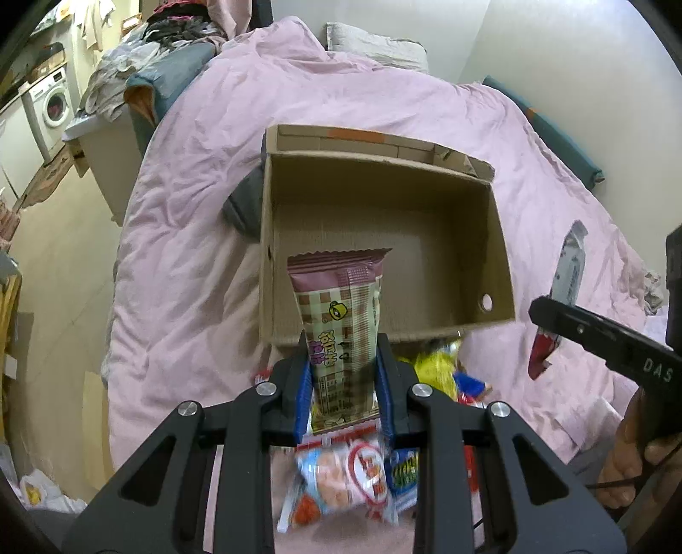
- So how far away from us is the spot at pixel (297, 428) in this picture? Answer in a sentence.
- The distance from the camera to the spot at pixel (297, 428) comes out to 6.7 centimeters.
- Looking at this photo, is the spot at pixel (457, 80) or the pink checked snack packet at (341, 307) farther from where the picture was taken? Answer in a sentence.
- Comparing how far the spot at pixel (457, 80) and the pink checked snack packet at (341, 307) are from the camera, the farther is the spot at pixel (457, 80).
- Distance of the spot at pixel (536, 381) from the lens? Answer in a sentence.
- The spot at pixel (536, 381) lies at roughly 30.2 centimeters from the camera.
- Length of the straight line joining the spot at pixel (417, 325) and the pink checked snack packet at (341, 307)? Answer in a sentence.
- The pink checked snack packet at (341, 307) lies at a distance from the spot at pixel (417, 325) of about 26.2 centimeters.
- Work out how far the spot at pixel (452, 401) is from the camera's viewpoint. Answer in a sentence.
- The z-distance from the camera to the spot at pixel (452, 401) is 7.1 centimeters.
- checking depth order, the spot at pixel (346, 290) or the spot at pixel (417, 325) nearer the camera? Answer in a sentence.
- Between the spot at pixel (346, 290) and the spot at pixel (417, 325), the one more in the foreground is the spot at pixel (346, 290).
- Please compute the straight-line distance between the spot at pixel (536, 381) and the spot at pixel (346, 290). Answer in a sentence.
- As the crow flies, the spot at pixel (536, 381) to the spot at pixel (346, 290) is 40.2 centimeters.
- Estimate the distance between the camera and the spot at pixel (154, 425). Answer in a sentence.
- The spot at pixel (154, 425) appears at a camera distance of 18.7 centimeters.
